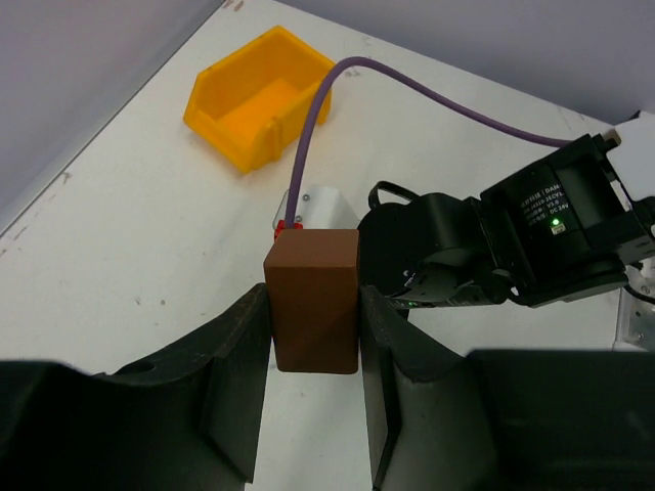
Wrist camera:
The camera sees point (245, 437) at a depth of 4.0 inches.
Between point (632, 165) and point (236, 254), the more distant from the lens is point (236, 254).
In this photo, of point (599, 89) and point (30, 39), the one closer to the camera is point (30, 39).
